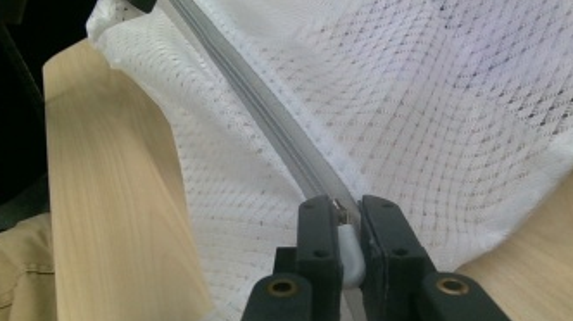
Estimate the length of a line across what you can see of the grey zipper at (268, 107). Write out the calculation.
Actual span ≈ 1.4 cm
Opposite edges: (253, 119), (278, 100)
Apparent span = √((278 − 253)² + (119 − 100)²) = 31 px
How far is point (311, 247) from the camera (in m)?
0.083
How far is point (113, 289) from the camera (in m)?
0.221
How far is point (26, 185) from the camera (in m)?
1.156
